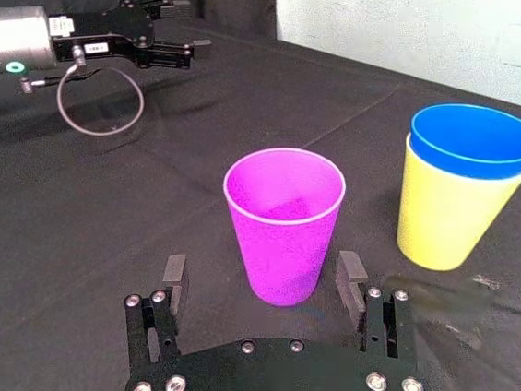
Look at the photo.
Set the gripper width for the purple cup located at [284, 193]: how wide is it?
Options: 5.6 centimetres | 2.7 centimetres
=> 5.6 centimetres
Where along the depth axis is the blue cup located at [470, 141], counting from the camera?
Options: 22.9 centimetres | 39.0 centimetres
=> 22.9 centimetres
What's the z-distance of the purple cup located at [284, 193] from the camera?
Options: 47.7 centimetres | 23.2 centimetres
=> 23.2 centimetres
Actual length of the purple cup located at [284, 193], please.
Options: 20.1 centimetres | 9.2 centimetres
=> 9.2 centimetres
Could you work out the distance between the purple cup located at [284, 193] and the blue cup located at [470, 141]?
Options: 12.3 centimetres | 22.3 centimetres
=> 12.3 centimetres
